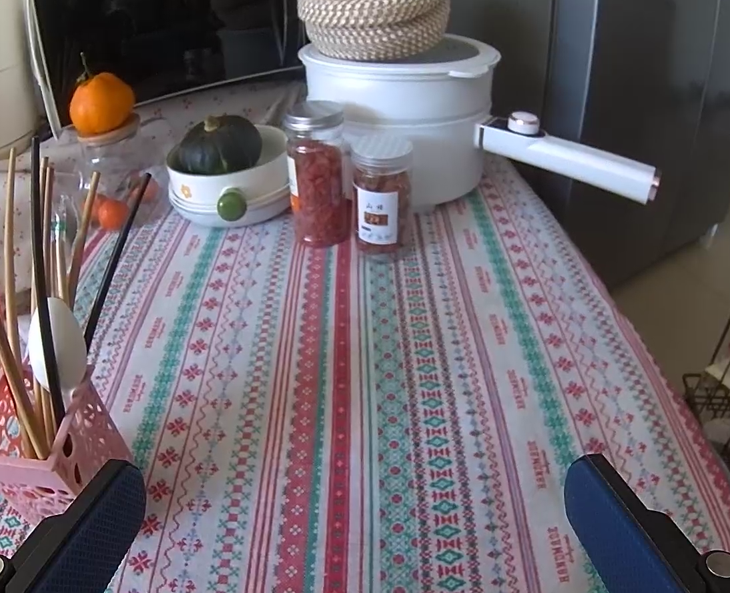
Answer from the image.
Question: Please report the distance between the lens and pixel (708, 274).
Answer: Approximately 106 centimeters.

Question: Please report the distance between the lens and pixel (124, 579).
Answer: Approximately 25 centimeters.

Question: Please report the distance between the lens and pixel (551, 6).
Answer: Approximately 55 centimeters.

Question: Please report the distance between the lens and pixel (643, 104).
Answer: Approximately 66 centimeters.

